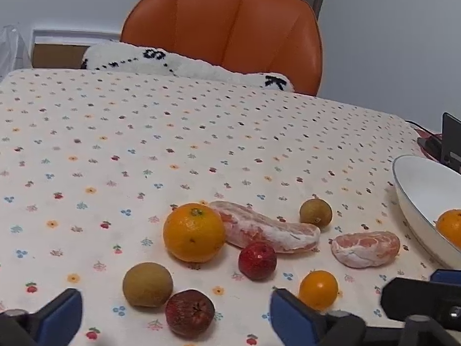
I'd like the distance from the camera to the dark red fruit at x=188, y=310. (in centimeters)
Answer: 18.5
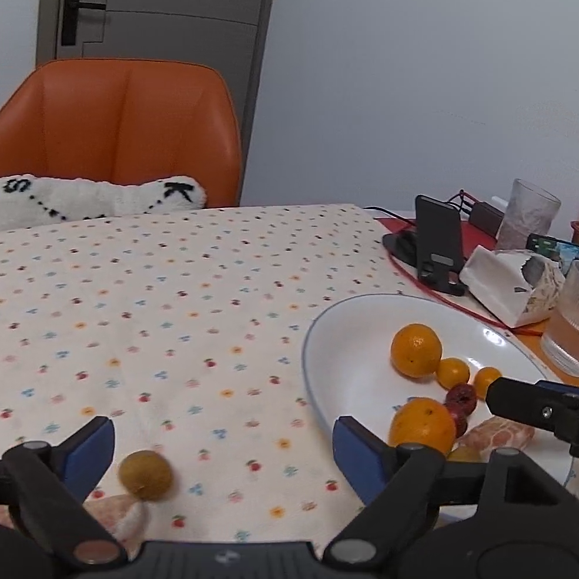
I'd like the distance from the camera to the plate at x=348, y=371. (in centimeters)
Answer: 29.2
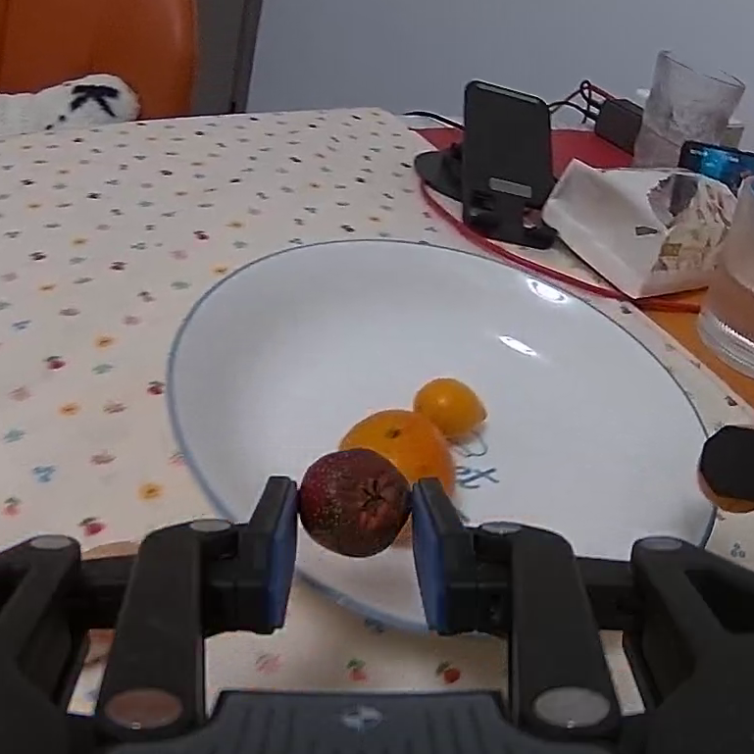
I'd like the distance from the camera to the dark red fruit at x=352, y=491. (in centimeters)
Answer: 14.5
